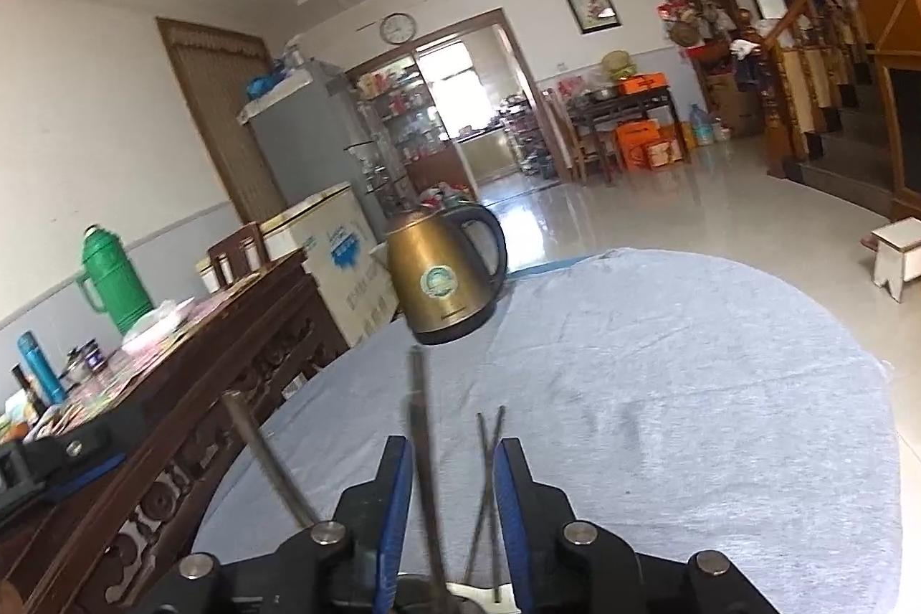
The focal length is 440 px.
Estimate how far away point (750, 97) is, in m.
3.156
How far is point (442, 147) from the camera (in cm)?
438.4
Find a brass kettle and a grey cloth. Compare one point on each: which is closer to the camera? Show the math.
Brass kettle: at (441, 279), depth ≈ 68.5 cm
Grey cloth: at (697, 405), depth ≈ 37.3 cm
Compare the depths: 37.3 < 68.5
Closer to the camera: grey cloth
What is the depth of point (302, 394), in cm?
76.2
